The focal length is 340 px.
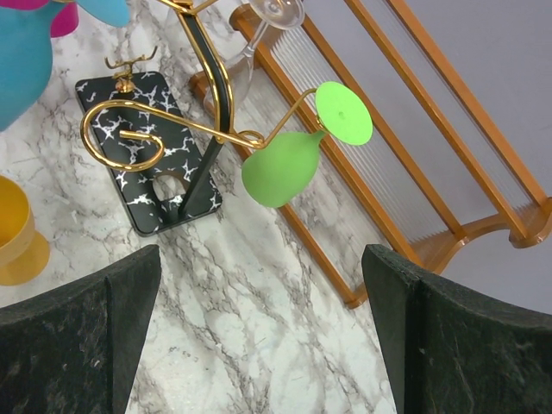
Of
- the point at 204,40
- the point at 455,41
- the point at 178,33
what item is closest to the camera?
the point at 204,40

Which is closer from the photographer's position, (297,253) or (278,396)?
(278,396)

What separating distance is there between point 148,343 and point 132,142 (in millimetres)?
293

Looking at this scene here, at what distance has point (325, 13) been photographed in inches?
22.83

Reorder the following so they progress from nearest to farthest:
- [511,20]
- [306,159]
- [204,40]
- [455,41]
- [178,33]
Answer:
[204,40]
[306,159]
[511,20]
[455,41]
[178,33]

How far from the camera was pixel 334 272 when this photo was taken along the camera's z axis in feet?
1.946

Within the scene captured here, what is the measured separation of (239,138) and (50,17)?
0.179m

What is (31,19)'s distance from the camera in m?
0.262

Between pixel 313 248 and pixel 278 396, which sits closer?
pixel 278 396

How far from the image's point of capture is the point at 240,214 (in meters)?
0.578

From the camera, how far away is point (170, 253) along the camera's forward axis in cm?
50.7

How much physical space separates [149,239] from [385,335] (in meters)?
0.443

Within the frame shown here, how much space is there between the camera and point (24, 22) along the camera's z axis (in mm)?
261

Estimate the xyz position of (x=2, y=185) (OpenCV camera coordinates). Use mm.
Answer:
(-258, -21, 315)

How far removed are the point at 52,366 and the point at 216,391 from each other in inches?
17.91

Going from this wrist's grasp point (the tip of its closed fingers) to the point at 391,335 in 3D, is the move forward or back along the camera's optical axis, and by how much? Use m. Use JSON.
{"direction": "back", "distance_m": 0.033}

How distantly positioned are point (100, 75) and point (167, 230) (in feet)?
0.927

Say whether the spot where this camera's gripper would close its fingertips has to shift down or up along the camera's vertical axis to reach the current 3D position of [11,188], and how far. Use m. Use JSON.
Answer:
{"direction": "up", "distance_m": 0.037}

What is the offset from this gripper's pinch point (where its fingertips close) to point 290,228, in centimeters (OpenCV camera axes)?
(2.9, 1.7, 46.1)

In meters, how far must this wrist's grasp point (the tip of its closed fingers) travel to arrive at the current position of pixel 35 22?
0.273

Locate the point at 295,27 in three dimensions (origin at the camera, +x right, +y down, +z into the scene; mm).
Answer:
(19, -198, 368)

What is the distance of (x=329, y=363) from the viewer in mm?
558

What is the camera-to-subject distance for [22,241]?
1.007 ft

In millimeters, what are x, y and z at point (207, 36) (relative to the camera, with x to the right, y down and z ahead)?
(-64, -157, 308)

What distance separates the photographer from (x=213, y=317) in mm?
503

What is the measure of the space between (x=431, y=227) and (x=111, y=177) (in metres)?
0.538
